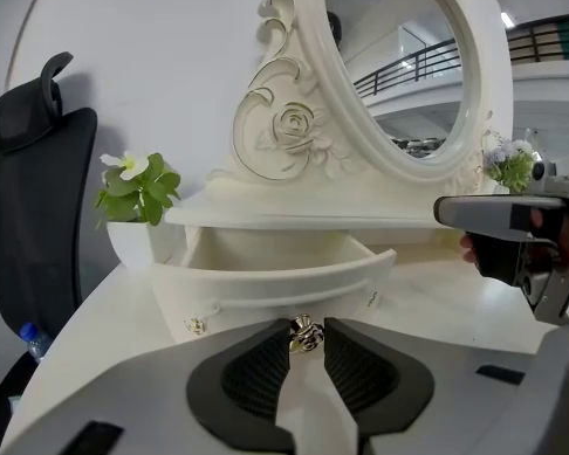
Estimate depth: the spot at pixel (348, 385). Round it.
Answer: 3 inches
From where this photo was taken, how far away is the spot at pixel (427, 295)? Round it.
Answer: 7 inches
Which one's nearer, the spot at pixel (399, 314) or the spot at pixel (330, 105)?
Answer: The spot at pixel (399, 314)
